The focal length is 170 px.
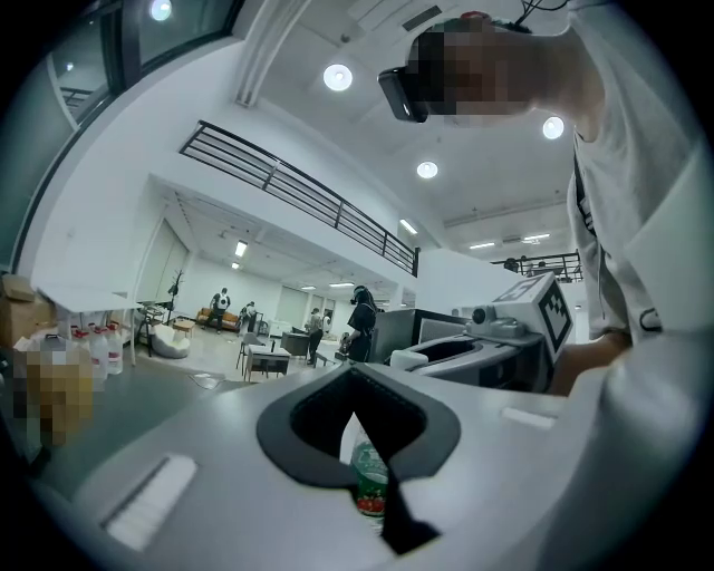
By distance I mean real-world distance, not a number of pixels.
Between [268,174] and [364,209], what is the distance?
244.5 cm

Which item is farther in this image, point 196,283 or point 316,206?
point 196,283

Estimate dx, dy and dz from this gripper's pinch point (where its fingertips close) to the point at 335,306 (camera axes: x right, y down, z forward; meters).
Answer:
(-0.677, 0.976, 6.719)

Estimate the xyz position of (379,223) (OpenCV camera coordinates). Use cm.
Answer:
(79.9, -162.7, 457.1)

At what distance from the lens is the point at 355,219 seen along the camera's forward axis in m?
3.906

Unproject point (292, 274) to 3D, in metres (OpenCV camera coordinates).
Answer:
(-2.083, -0.221, 5.795)

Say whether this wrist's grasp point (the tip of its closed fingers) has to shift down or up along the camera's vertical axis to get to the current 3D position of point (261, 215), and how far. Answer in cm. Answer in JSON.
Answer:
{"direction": "up", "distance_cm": 105.3}

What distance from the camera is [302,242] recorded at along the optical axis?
9.558 feet

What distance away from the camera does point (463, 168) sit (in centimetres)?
392.8

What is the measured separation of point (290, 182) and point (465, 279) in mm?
4752

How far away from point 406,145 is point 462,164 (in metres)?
1.749

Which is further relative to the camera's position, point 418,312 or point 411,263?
point 411,263

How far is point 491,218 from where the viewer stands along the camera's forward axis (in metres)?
5.217

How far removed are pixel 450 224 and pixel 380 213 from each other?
3.788 meters

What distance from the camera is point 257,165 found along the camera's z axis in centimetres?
239.5

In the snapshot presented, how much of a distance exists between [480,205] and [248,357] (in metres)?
7.861

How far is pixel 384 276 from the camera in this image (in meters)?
4.180

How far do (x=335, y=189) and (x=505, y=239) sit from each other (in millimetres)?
7631

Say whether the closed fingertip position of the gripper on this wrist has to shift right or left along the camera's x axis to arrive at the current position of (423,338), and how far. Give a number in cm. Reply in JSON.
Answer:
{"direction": "right", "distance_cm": 19.7}

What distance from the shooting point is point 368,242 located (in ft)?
13.574

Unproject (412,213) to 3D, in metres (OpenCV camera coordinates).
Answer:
(2.106, -2.351, 5.426)

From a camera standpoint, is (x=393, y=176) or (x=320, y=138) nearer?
(x=320, y=138)

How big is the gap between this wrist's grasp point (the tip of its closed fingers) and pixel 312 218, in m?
3.120

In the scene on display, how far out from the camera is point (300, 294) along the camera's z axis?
21.289 feet

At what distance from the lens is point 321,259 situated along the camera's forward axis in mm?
4148

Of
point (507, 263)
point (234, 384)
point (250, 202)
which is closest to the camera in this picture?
point (234, 384)

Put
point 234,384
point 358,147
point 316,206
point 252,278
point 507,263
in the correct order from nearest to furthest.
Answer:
point 234,384, point 316,206, point 358,147, point 507,263, point 252,278
